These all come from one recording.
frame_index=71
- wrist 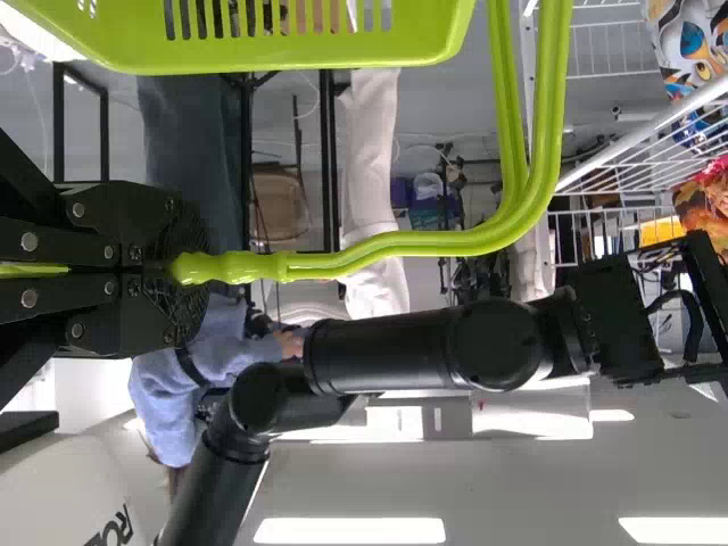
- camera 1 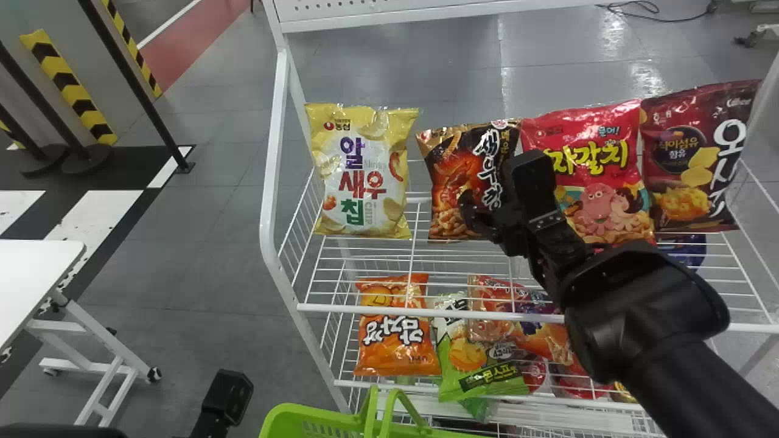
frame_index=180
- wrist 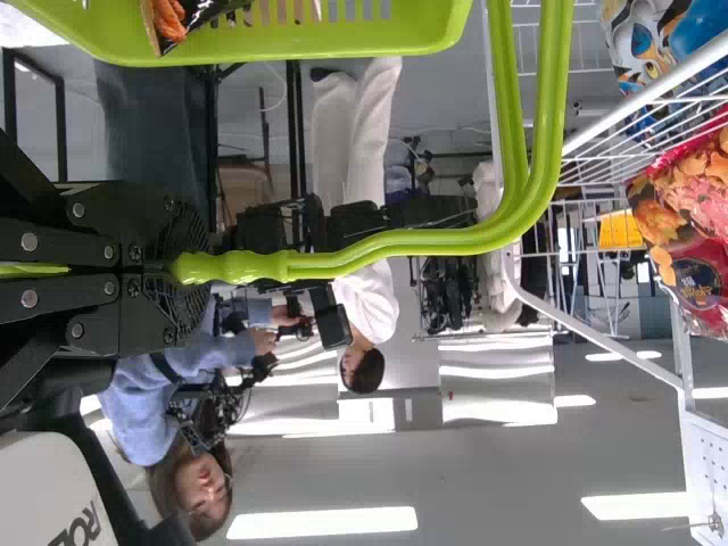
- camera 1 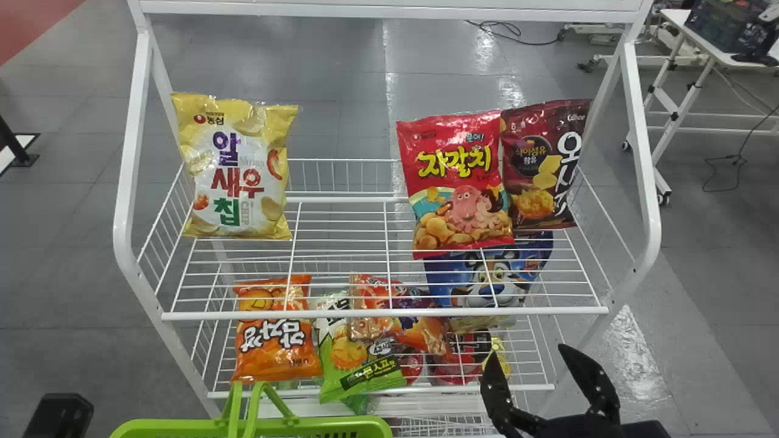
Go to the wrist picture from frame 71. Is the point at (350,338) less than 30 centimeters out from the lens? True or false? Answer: false
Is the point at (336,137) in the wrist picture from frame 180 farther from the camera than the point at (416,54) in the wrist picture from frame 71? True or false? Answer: true
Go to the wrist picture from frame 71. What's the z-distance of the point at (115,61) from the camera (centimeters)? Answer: about 35.1 centimeters
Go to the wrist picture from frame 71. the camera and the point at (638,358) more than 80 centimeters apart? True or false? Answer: false
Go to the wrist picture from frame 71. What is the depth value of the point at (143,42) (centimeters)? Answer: about 35.8 centimeters
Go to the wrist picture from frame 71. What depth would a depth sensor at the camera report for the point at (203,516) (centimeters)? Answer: about 45.3 centimeters
